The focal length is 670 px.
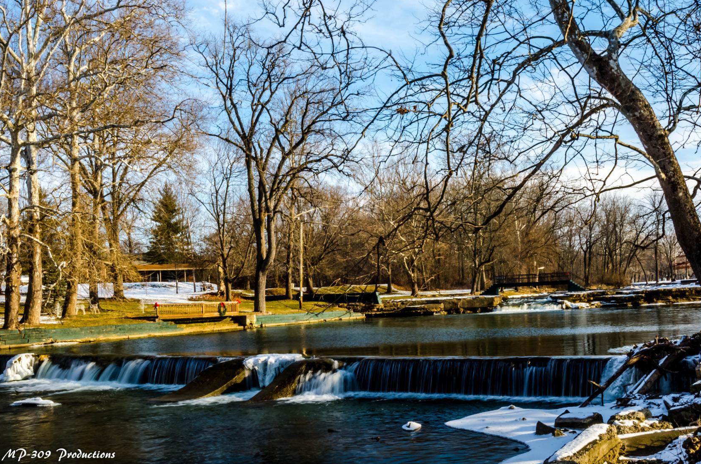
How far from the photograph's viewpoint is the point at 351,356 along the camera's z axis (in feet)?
50.3

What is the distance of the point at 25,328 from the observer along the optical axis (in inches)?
882

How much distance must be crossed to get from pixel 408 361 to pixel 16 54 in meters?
18.0

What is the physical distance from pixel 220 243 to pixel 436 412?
37627 mm

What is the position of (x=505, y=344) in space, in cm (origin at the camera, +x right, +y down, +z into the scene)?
(432, 314, 1888)

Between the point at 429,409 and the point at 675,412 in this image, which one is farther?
the point at 429,409

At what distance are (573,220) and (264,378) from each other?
10.1 metres

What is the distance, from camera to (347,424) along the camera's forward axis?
10.9 m

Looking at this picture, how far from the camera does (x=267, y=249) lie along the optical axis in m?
33.6

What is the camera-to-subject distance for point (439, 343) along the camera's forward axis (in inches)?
800

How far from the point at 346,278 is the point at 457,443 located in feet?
15.6

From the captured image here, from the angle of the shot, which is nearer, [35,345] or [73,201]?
[35,345]

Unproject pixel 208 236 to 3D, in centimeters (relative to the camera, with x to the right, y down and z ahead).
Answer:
(-1267, 39, 5999)

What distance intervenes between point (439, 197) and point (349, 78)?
132 cm

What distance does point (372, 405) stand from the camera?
12.6 metres

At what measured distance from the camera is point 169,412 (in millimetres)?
12370

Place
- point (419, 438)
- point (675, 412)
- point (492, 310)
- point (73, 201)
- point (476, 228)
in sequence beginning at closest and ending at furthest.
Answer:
1. point (476, 228)
2. point (675, 412)
3. point (419, 438)
4. point (73, 201)
5. point (492, 310)

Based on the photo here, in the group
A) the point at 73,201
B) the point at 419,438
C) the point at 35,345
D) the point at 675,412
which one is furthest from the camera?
the point at 73,201

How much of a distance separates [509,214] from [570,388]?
25.9 ft

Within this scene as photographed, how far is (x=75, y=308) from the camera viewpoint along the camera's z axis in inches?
1182

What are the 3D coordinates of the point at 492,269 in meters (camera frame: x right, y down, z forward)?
(13.27, 3.50, 62.99)

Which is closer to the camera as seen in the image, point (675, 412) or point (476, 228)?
point (476, 228)

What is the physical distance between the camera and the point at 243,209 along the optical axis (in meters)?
58.7
